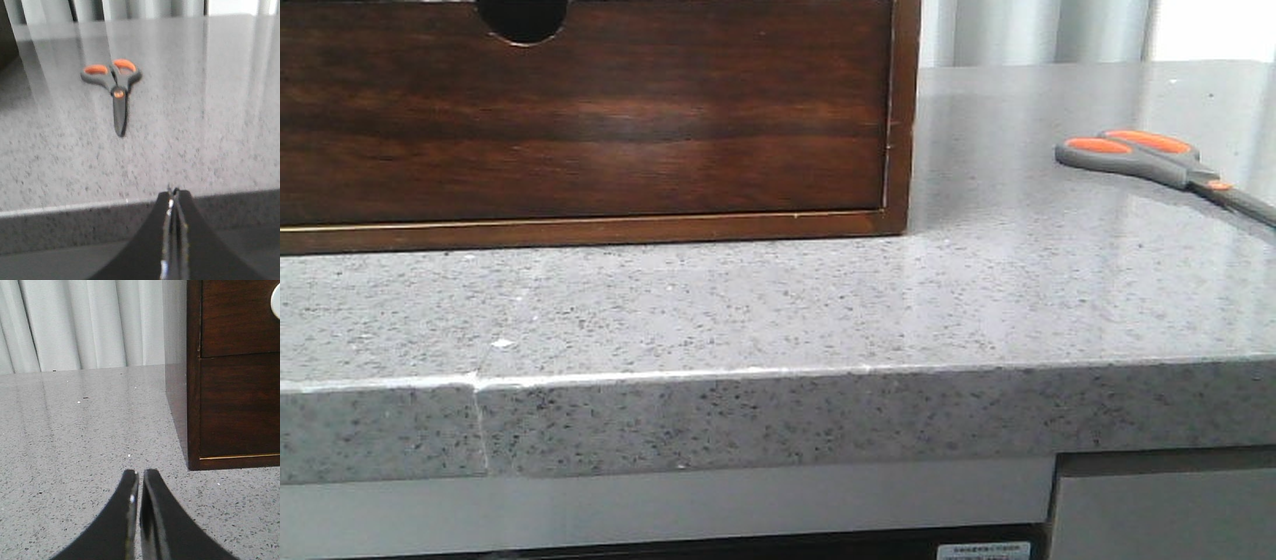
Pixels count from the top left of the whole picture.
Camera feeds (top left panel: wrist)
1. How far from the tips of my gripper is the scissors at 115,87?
10.5 inches.
